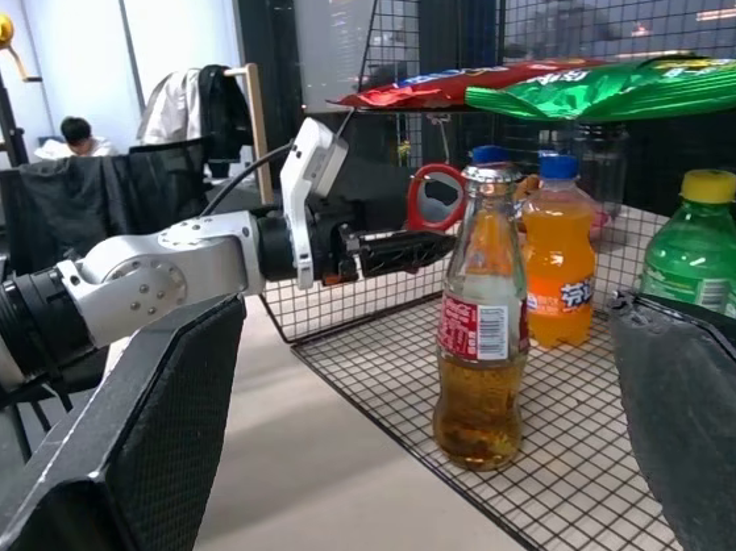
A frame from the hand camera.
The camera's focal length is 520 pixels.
depth at point column 111, row 282: 30 cm
bottle position in the image: column 481, row 329
camera depth of point column 369, row 393: 39 cm
